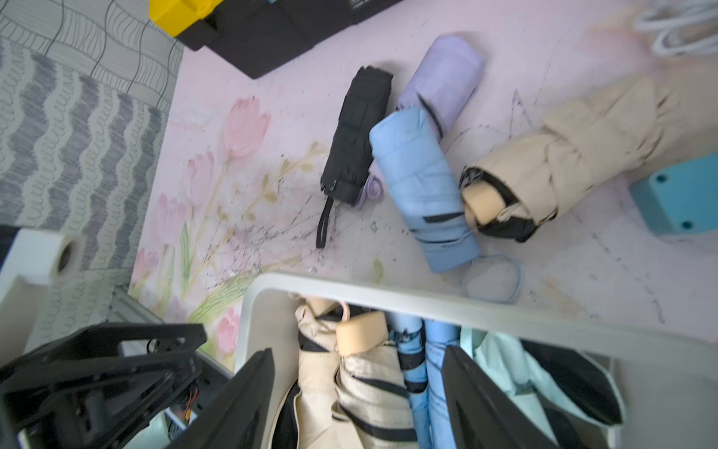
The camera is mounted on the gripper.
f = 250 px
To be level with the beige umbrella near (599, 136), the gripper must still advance 14.2 centimeters.
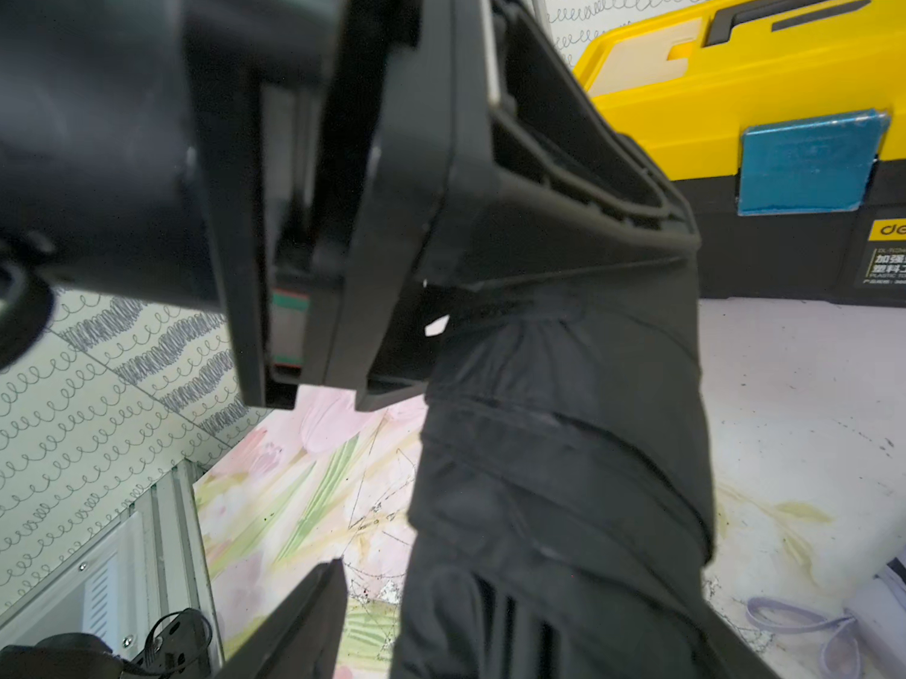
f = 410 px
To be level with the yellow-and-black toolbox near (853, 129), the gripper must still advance 18.7 centimeters.
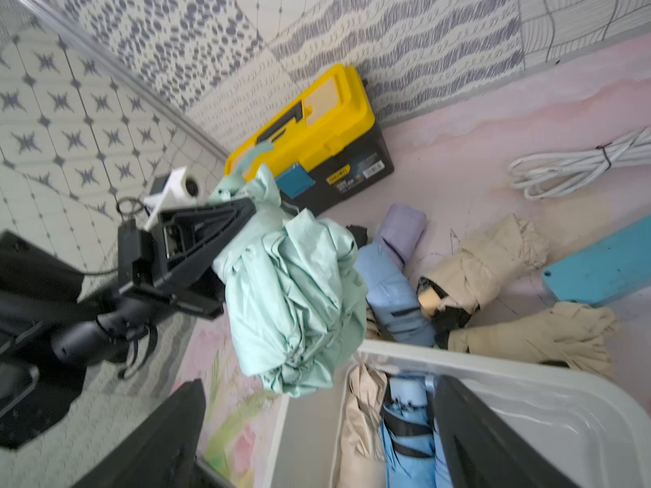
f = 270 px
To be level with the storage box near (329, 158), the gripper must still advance 44.4 centimeters.
